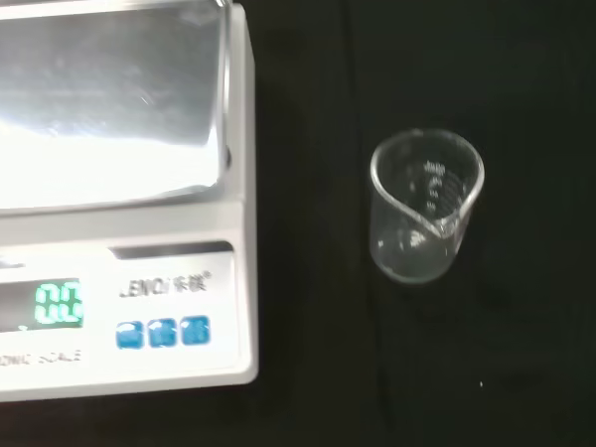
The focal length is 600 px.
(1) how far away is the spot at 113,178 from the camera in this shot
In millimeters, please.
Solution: About 304 mm.
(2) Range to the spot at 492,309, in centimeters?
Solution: About 32.8 cm.
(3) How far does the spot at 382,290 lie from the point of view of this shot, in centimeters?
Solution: About 33.6 cm.
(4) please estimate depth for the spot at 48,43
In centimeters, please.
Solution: About 35.8 cm.
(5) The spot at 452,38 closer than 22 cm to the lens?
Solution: No.
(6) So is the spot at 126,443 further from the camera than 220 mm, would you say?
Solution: Yes.
